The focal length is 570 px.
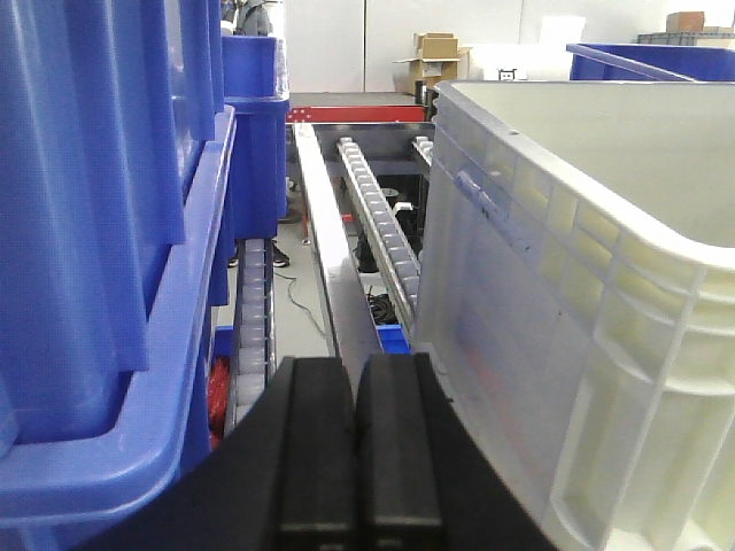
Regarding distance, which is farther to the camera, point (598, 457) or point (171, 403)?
point (598, 457)

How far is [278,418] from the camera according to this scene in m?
0.093

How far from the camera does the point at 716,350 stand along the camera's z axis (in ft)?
0.605

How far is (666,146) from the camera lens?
44.6 cm

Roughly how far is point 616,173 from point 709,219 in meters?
0.105

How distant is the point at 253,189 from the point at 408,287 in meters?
0.210

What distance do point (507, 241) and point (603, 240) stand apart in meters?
0.092

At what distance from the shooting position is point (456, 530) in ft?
0.225

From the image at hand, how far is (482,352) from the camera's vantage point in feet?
1.127

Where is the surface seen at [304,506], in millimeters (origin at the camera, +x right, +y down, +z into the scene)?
(-6, 34, 76)

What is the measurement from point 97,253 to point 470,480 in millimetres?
152

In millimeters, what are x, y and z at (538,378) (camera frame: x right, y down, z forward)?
(88, 60, 270)

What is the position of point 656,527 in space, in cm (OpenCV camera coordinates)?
(12.3, 11.2, 23.1)

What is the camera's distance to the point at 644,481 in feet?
0.720

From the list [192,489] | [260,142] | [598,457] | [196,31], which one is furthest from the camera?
[260,142]

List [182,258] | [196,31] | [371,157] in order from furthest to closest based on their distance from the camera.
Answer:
[371,157] → [196,31] → [182,258]

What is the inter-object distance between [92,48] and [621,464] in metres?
0.234

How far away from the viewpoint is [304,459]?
0.279 ft

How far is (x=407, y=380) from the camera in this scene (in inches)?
4.07

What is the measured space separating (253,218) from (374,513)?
0.625 m

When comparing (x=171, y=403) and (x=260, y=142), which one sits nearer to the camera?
(x=171, y=403)

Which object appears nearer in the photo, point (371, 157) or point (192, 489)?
point (192, 489)

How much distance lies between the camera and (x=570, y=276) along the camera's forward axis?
23.2 centimetres
